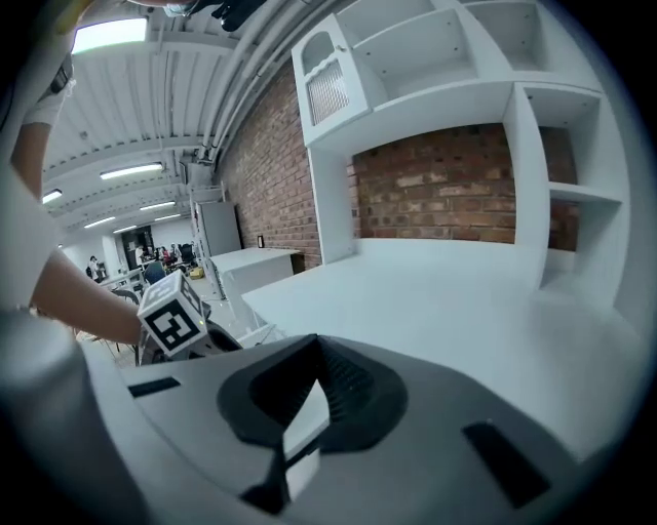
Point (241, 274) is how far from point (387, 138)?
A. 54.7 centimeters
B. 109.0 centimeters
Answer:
B
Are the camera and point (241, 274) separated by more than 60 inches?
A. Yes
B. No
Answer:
B
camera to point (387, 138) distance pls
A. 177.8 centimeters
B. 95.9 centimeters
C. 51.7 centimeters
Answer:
C
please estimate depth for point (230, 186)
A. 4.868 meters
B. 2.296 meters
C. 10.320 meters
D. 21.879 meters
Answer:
B
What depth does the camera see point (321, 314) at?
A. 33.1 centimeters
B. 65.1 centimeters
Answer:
A
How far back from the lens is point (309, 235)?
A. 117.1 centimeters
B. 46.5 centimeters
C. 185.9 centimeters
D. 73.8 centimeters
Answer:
A
